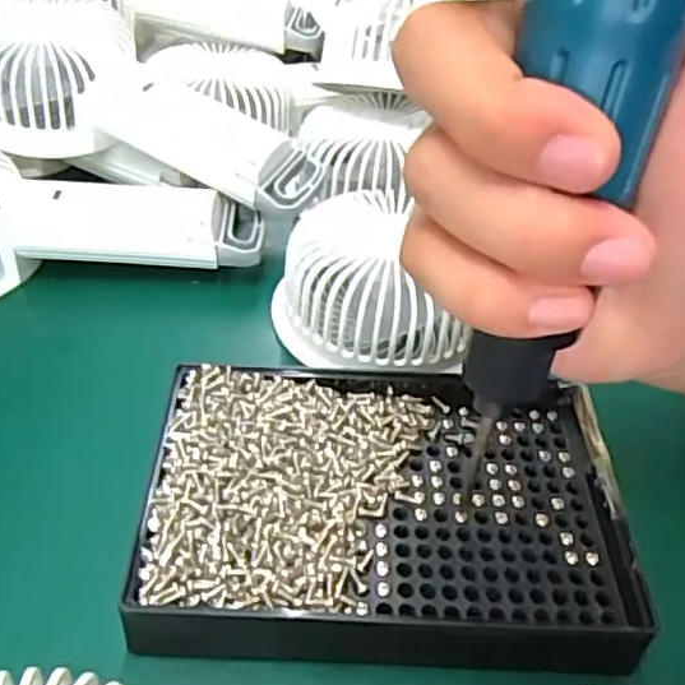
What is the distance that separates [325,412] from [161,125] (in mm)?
158

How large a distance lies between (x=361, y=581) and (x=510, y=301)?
9.3 centimetres

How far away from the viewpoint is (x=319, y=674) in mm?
199

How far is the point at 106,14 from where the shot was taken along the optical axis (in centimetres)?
33.3

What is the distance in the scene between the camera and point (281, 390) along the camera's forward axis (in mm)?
242

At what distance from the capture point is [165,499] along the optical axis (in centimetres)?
20.8

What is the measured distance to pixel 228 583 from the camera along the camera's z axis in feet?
0.635

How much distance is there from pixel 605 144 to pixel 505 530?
0.123 m

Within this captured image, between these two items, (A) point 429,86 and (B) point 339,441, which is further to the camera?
(B) point 339,441

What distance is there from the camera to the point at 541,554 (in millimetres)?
214

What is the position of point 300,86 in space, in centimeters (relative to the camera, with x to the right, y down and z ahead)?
(-2.3, -13.8, 39.4)

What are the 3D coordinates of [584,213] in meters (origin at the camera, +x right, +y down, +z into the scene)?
(0.047, -0.025, 0.144)

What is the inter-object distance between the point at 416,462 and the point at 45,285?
0.576ft

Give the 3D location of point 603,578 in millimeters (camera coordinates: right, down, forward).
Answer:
(73, 66, 209)

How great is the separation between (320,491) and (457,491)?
0.141ft

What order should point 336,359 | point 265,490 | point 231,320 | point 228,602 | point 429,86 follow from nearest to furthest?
point 429,86
point 228,602
point 265,490
point 336,359
point 231,320

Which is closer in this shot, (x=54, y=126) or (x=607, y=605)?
(x=607, y=605)

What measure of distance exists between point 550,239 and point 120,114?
0.233 m

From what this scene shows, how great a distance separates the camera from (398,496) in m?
0.224

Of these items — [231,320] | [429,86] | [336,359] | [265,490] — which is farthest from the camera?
[231,320]

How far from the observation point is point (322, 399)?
0.243 m

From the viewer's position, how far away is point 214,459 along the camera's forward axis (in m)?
0.217

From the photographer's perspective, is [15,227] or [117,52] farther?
[117,52]
